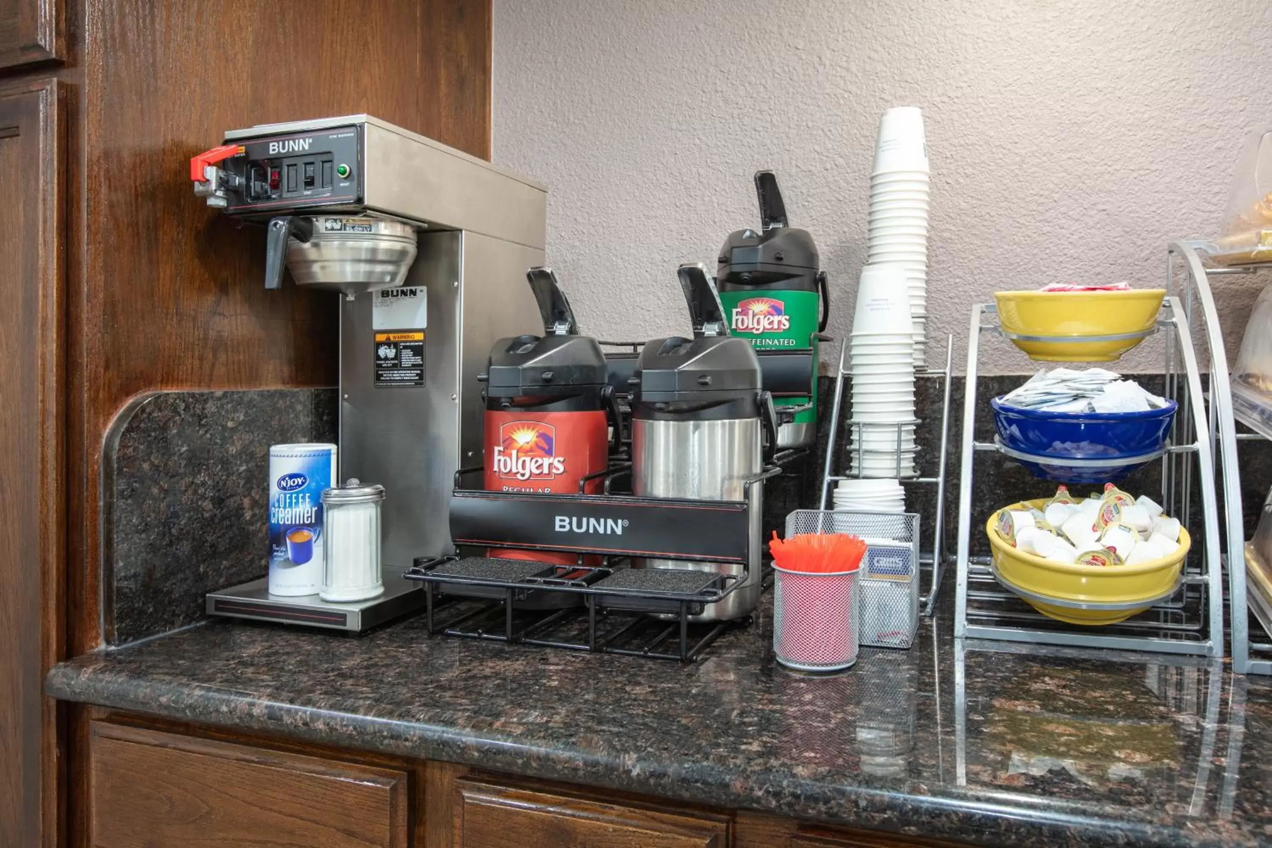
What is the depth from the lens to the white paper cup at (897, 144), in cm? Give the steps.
Edges: (900, 107), (900, 172)
True size across the view ≈ 10.1 cm
Size in the image = 172 − 107 = 65 px
Focal length ≈ 930 px
Depth = focal length × true size ÷ size in the image = 930 × 10.1 ÷ 65 = 144.5 cm
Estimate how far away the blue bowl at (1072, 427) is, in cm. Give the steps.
Edges: (995, 427), (1169, 432)
True size across the view ≈ 21.6 cm
Size in the image = √((1169 − 995)² + (432 − 427)²) = 174 px
Depth = focal length × true size ÷ size in the image = 930 × 21.6 ÷ 174 = 115.4 cm
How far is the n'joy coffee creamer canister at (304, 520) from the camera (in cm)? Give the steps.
Edges: (303, 443), (302, 595)
True size across the view ≈ 20.8 cm
Size in the image = √((303 − 302)² + (595 − 443)²) = 152 px
Depth = focal length × true size ÷ size in the image = 930 × 20.8 ÷ 152 = 127.3 cm
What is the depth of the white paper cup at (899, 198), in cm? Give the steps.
Edges: (869, 199), (929, 198)
True size across the view ≈ 9.3 cm
Size in the image = √((929 − 869)² + (199 − 198)²) = 60 px
Depth = focal length × true size ÷ size in the image = 930 × 9.3 ÷ 60 = 144.2 cm
